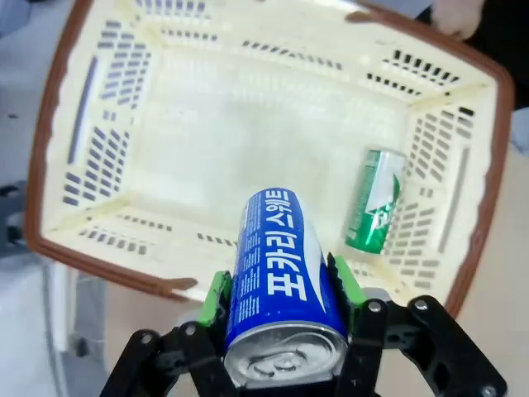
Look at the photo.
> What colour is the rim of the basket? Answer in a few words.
Brown
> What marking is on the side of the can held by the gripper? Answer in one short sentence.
It has large white Korean lettering on a blue background.
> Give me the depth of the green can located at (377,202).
35.2 cm.
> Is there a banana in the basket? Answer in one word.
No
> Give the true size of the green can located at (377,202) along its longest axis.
13.1 cm.
